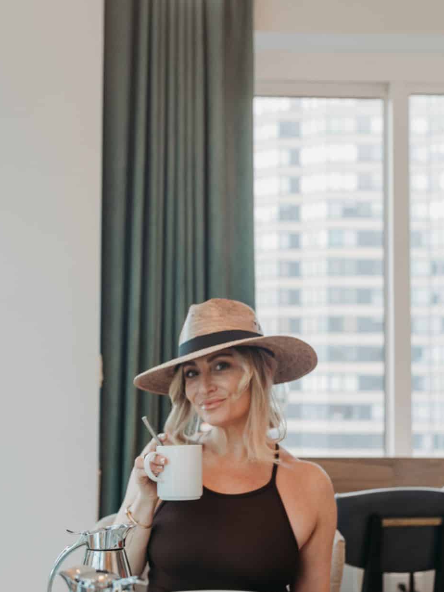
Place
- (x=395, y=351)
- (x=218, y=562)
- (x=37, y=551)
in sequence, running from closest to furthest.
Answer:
(x=218, y=562)
(x=37, y=551)
(x=395, y=351)

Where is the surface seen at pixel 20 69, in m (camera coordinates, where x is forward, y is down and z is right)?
(2.96, -0.73, -0.65)

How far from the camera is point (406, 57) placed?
138 inches

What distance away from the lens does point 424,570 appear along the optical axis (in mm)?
2498

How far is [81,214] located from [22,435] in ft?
2.39

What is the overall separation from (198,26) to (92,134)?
1.76 feet

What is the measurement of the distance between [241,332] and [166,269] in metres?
1.11

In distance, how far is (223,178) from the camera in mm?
3107

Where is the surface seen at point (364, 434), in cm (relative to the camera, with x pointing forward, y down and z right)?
(340, 51, 53)

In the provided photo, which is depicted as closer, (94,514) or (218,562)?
(218,562)

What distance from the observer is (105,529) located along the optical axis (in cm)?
113

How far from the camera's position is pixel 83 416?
9.41ft

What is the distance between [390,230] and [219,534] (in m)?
1.92

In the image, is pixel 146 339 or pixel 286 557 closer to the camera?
pixel 286 557

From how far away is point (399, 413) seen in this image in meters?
3.39

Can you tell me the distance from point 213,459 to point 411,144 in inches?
77.8

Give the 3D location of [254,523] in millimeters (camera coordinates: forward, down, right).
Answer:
(1823, 455, 65)

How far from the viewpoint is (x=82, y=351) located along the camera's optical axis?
2.89 m

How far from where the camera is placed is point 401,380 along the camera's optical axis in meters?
3.41

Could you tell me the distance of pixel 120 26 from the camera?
309cm

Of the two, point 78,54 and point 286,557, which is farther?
point 78,54

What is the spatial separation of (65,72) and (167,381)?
1279 millimetres

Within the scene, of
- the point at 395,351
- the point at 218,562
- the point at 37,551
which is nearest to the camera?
the point at 218,562
